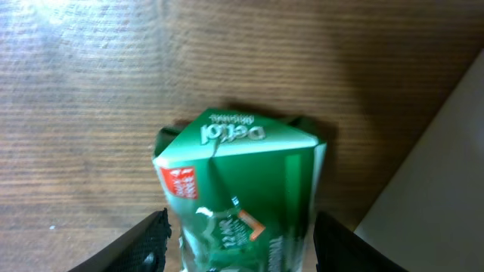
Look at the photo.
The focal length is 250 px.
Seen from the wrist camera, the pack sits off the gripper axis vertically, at 24 mm up.
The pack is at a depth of 79 mm.
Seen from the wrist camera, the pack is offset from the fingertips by 1 mm right.
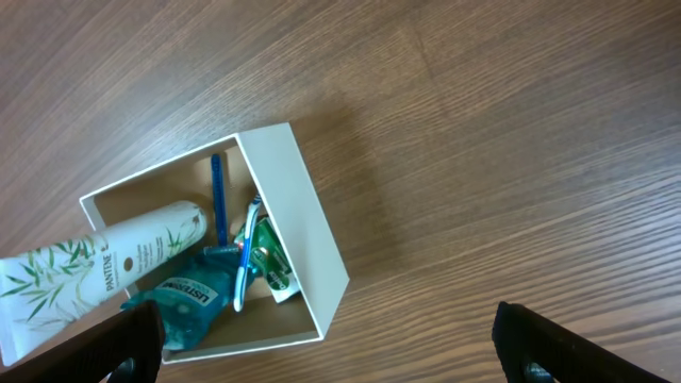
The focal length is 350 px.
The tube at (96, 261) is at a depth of 264 mm.
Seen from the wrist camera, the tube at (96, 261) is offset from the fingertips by 187 mm left.
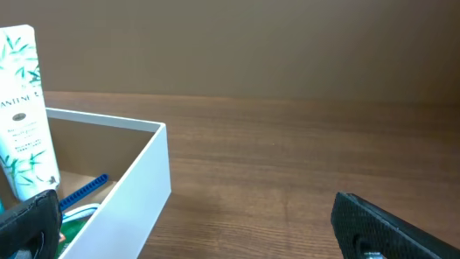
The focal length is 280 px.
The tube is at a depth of 277 mm.
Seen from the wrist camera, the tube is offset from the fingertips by 191 mm left.
